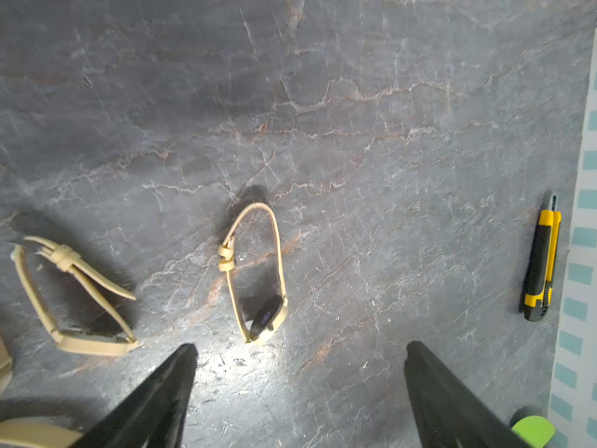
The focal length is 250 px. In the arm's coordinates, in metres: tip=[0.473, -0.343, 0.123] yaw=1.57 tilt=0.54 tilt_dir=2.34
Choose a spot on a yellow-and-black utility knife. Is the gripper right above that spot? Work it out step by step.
Yellow-and-black utility knife: at (542, 268)
Where the gripper would land: (245, 274)
Gap right in the image ≈ 0.393 m
Gap up in the image ≈ -0.039 m, ignoring height (the point only appears above the landing spot because of the viewpoint)
Image right, in the arm's axes = (cos(yaw), sin(yaw)) = (cos(1.57), sin(1.57)) = (0.001, 1.000)
Image up, in the arm's axes = (-sin(yaw), cos(yaw)) = (-1.000, 0.001)
Move = gap right × image right + gap up × image up = 0.393 × (0.001, 1.000) + (-0.039) × (-1.000, 0.001) = (0.039, 0.393) m
Target = tip + move = (0.473, -0.343) + (0.039, 0.393) = (0.512, 0.050) m
Length of the move = √(0.039² + 0.393²) = 0.395 m
Lined up (within 0.02 m)? 0.395 ≥ 0.02, so no
